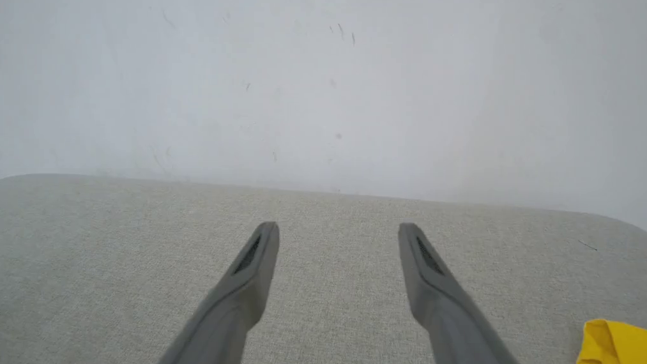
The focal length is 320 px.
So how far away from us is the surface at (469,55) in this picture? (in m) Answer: approx. 0.45 metres
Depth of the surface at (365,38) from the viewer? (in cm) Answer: approx. 48 centimetres
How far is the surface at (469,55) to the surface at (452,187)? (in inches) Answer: approx. 8 inches
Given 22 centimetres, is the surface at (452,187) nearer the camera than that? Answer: nope
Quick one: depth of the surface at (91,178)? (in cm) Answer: approx. 58 centimetres
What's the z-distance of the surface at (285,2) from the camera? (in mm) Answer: approx. 492 millimetres
